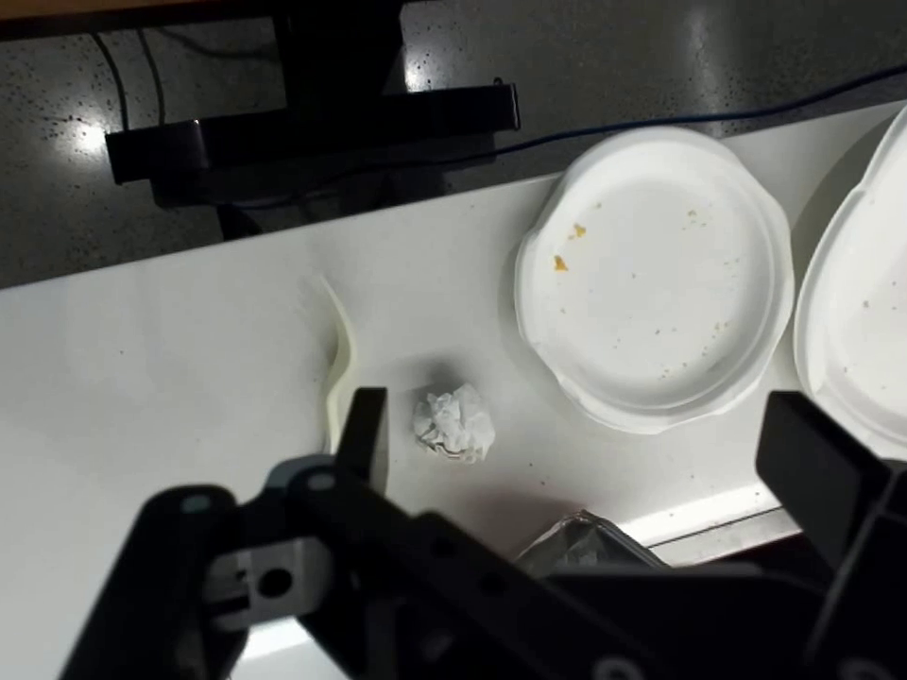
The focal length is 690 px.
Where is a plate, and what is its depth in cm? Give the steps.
Pixel: (652, 261)
Opposite edges: (562, 177), (752, 388)
Size in pixels = √((752 − 562)² + (388 − 177)²) = 284 px
Actual size ≈ 14.6 cm
Depth = focal length × actual size / size in pixels = 690 × 14.6 / 284 = 35.5 cm
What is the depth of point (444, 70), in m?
1.184
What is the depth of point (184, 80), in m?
1.128
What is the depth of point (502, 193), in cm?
33.8
